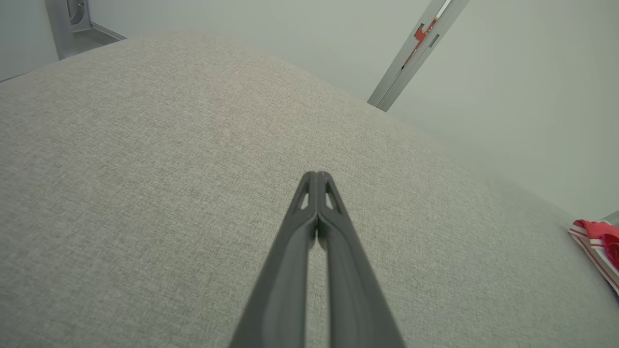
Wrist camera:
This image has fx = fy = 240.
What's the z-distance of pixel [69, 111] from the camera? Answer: 18.5 cm
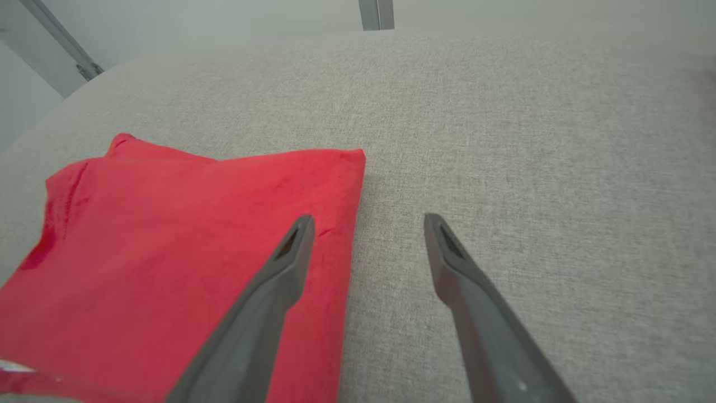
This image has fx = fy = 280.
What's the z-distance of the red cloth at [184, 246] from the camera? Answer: 14.0 cm
